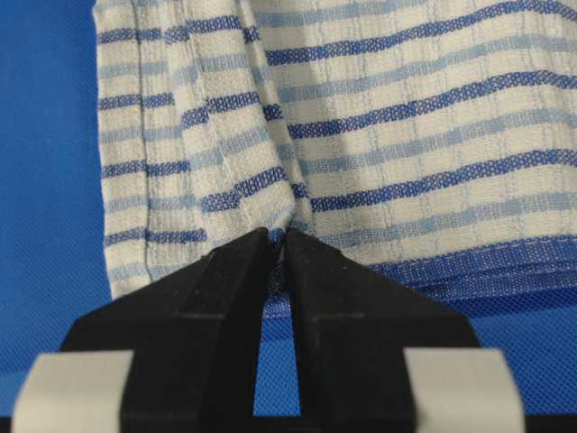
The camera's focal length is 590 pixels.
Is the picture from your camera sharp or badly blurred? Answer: Mostly sharp
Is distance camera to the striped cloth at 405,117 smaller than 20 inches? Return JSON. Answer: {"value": true}
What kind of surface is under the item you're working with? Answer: A plain blue surface
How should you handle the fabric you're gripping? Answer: Keep a steady grip on its edge and lift slowly so it doesn't slip or bunch up.
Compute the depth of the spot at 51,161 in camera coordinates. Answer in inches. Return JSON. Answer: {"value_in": 9.1}
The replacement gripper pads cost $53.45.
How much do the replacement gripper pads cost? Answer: The replacement gripper pads cost $53.45.
